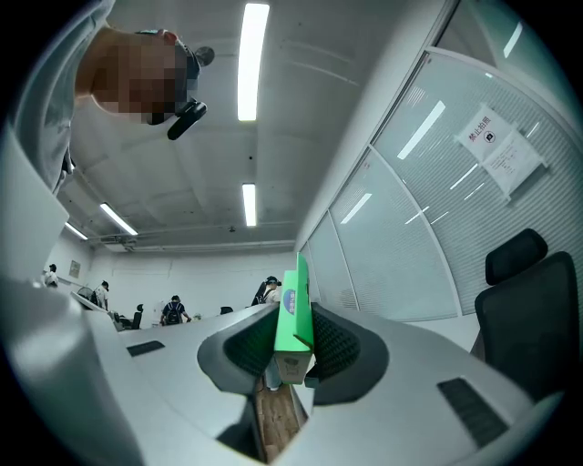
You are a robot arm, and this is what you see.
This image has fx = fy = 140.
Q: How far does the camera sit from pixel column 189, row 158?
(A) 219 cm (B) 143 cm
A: (A)
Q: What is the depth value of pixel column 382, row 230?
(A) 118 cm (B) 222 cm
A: (A)
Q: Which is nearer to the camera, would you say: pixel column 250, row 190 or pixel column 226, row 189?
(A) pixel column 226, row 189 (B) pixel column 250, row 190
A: (B)
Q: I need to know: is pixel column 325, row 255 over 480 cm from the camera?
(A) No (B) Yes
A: (A)
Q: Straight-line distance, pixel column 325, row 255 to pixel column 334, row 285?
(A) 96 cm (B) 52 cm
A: (B)
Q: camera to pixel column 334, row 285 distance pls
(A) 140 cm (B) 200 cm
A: (B)
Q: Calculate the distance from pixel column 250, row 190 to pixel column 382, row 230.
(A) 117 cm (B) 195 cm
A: (B)
